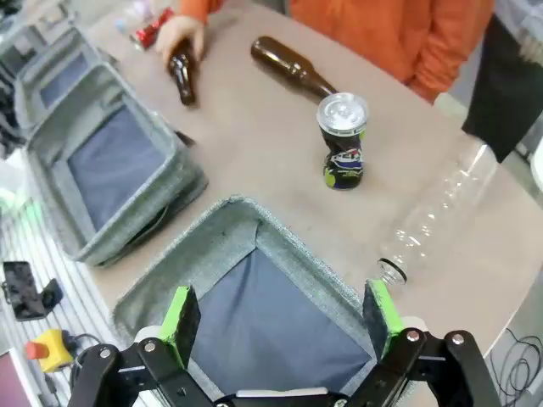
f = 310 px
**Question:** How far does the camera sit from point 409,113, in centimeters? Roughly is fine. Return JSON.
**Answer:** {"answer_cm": 45}

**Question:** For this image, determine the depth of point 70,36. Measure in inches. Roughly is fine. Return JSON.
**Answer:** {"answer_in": 23}

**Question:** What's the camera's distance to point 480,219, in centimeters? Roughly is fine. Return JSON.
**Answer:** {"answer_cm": 38}

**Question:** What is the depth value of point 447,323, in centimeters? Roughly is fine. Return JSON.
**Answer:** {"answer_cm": 33}

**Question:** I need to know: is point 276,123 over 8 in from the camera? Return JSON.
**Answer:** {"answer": true}

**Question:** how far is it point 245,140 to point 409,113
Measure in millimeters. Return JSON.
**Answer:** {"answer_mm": 269}

